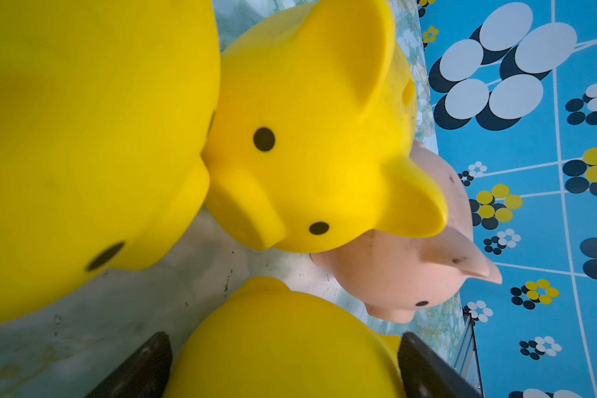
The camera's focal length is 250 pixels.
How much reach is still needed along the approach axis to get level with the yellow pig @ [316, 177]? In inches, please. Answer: Looks like 0.7 inches.
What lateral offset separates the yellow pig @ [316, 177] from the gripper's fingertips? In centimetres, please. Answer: It's 1.3 centimetres to the right.
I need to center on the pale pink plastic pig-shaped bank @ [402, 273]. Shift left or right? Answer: Right!
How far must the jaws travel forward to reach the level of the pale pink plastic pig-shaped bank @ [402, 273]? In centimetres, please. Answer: Around 4.7 centimetres forward.
